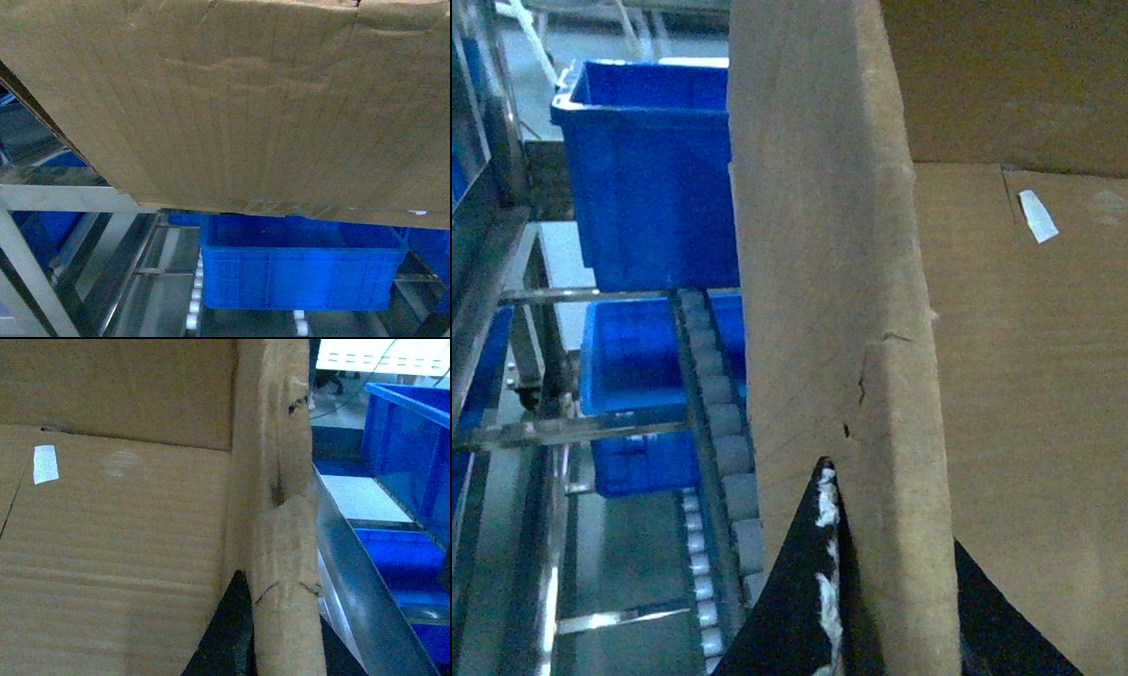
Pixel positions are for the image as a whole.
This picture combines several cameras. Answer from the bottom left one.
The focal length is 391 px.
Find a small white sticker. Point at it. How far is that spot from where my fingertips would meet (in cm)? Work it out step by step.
Where the fingertips would meet: pixel (258, 582), depth ≈ 10.1 cm
Small white sticker: pixel (46, 462), depth ≈ 27.9 cm
Ahead = object depth - fingertip depth = 27.9 - 10.1 = 17.8 cm
Right of the fingertips ≈ -13.6 cm
Down from the fingertips ≈ -4.6 cm
Straight-line distance = √(ahead² + right² + down²) = √(17.8² + (-13.6)² + (-4.6)²) = 22.9 cm
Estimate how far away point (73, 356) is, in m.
0.219
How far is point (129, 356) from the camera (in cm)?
21.3
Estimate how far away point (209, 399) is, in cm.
24.2
